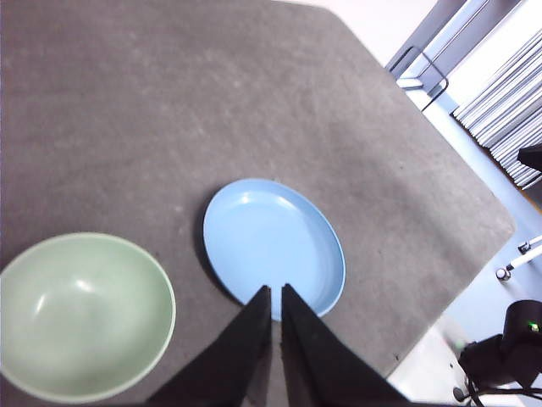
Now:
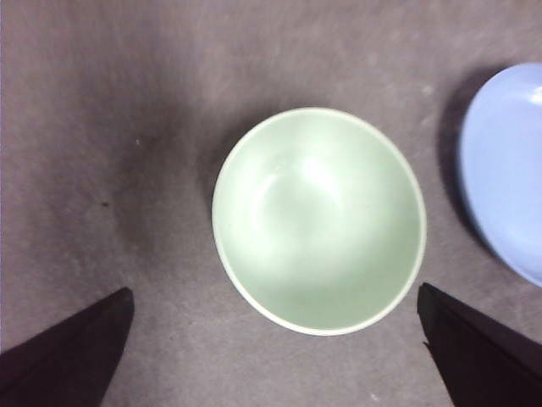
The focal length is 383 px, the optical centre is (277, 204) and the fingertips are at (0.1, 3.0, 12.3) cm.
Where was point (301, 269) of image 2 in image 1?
[89, 362]
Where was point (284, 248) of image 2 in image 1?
[71, 351]
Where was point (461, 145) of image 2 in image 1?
[204, 241]
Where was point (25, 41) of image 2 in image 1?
out of view
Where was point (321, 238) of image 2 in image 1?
[103, 333]
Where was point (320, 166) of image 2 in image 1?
[92, 280]
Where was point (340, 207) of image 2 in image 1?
[113, 306]
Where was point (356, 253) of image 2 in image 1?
[133, 336]
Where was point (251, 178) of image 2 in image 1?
[23, 302]
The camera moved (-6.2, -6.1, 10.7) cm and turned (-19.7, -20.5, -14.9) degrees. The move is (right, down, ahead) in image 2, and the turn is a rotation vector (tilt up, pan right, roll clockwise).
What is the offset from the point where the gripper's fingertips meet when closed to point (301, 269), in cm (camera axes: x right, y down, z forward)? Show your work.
Same point in image 1: (89, 362)
Lens distortion: small
With the camera's turn undone = (89, 362) rotated by (19.7, 20.5, 14.9) degrees = (232, 186)
Disparity in y = 186 − 269 = -83 px
Pixels from centre = 186 − 204 = -18 px
Depth = (focal length × move down − pixels from centre × move ahead) ÷ disparity = (383 × (-6.1) − (-18) × 10.7) ÷ (-83) = (-2336.3 − (-192.6)) ÷ (-83) = -2143.7 ÷ (-83) = 25.8 cm
Right of the camera = (x − centre x) × depth ÷ focal length = (301 − 277) × 25.8 ÷ 383 = 1.6 cm
Down from the camera = (y − centre y) × depth ÷ focal length = (269 − 204) × 25.8 ÷ 383 = 4.4 cm
Offset = (right, down, depth) − fingertips = (1.6, 4.4, 25.8) − (0.1, 3.0, 12.3) = (1.5, 1.4, 13.5) cm
Would the fingertips close on that exact spot? no
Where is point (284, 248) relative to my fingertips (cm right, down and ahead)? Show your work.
Same point in image 1: (71, 351)
Lens distortion: small
With the camera's turn undone = (71, 351) rotated by (19.7, 20.5, 14.9) degrees = (220, 173)
Disparity in y = 173 − 248 = -75 px
Pixels from centre = 173 − 204 = -31 px
Depth = (focal length × move down − pixels from centre × move ahead) ÷ disparity = (383 × (-6.1) − (-31) × 10.7) ÷ (-75) = (-2336.3 − (-331.7)) ÷ (-75) = -2004.6 ÷ (-75) = 26.7 cm
Right of the camera = (x − centre x) × depth ÷ focal length = (284 − 277) × 26.7 ÷ 383 = 0.5 cm
Down from the camera = (y − centre y) × depth ÷ focal length = (248 − 204) × 26.7 ÷ 383 = 3.1 cm
Offset = (right, down, depth) − fingertips = (0.5, 3.1, 26.7) − (0.1, 3.0, 12.3) = (0.4, 0.1, 14.4) cm
Would the fingertips close on that exact spot? no
